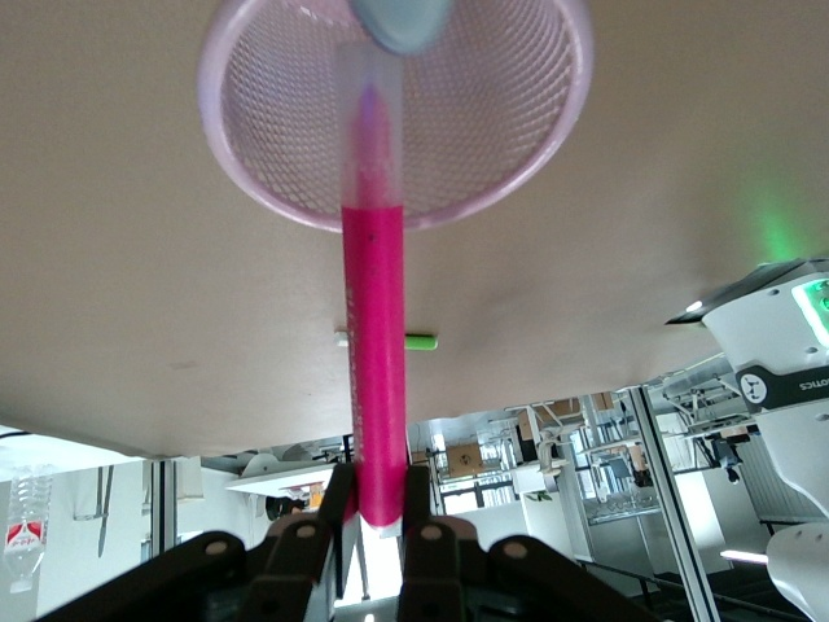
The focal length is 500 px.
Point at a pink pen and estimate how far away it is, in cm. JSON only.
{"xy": [369, 74], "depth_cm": 11.0}
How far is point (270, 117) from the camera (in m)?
0.131
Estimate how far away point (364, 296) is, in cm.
12.4
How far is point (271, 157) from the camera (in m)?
0.136
